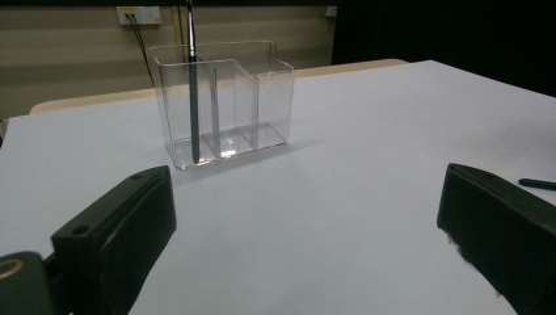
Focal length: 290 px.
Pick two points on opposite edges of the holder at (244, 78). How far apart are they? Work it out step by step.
Actual span ≈ 11.3 cm
Edge pixels: (217, 44), (238, 153)
Span in pixels = sqrt((238 - 217)^2 + (153 - 44)^2) = 111 px
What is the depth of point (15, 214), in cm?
21.9
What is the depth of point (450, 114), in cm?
42.6
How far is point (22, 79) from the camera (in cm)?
113.5
